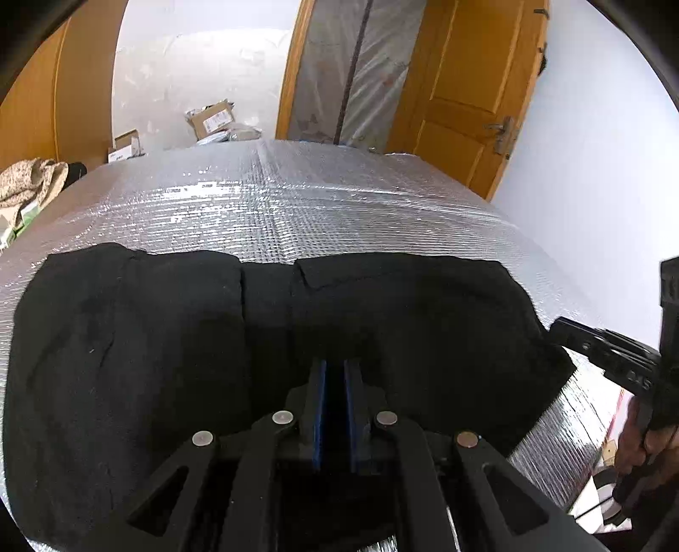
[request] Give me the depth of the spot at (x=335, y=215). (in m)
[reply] About 0.274 m
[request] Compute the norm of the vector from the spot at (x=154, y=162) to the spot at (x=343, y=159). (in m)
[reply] About 0.367 m
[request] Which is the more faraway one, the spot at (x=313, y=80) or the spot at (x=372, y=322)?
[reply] The spot at (x=313, y=80)
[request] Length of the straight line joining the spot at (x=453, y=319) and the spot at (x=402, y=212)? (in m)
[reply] About 0.209 m
